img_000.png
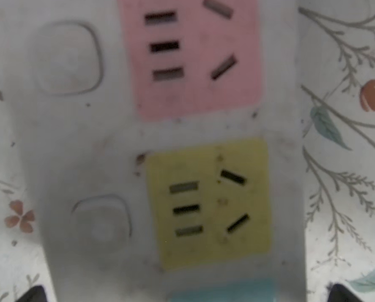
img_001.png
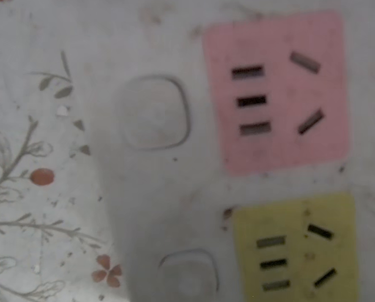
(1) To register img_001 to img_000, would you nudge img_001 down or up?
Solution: up
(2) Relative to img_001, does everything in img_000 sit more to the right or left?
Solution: left
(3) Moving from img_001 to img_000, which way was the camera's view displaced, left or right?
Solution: right
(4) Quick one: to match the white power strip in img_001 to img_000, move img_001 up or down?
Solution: up
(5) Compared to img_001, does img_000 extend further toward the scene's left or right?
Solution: right
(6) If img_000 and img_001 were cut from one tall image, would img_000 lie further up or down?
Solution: down
